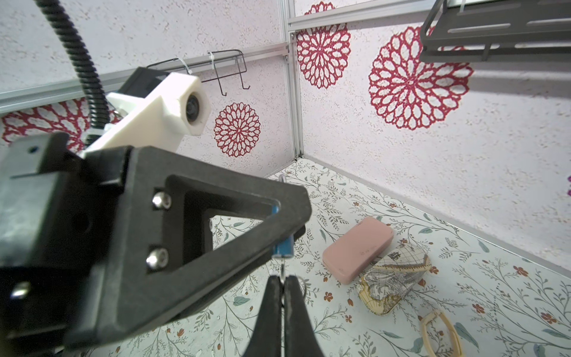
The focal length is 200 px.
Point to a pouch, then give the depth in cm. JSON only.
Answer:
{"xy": [398, 275], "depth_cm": 35.4}

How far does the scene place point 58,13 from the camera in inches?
4.04

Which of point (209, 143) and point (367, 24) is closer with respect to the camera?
point (367, 24)

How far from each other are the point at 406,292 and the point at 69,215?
0.43m

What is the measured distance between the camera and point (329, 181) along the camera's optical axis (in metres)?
0.66

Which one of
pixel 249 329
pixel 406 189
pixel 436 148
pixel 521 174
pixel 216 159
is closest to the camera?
pixel 249 329

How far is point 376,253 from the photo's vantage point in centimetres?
40.8

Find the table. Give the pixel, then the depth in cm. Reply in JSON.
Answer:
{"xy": [500, 287], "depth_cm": 35.2}

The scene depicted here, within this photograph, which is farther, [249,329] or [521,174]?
[521,174]

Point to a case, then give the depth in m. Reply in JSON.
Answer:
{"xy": [358, 248], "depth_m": 0.411}

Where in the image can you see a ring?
(440, 332)

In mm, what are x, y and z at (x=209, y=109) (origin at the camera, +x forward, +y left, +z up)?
(159, 59, 47)

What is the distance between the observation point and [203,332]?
35.2cm

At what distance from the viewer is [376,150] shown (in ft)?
1.97

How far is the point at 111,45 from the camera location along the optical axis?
16.24 inches

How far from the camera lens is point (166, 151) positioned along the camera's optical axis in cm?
8.9

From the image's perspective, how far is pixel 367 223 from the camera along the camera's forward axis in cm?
45.9

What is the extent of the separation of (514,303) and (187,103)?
54.8cm

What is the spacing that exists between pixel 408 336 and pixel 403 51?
0.52 m

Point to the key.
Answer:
[282,270]

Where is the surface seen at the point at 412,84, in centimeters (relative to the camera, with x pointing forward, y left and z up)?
(46.3, -29.8, 19.4)

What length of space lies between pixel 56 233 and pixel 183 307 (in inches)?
1.77
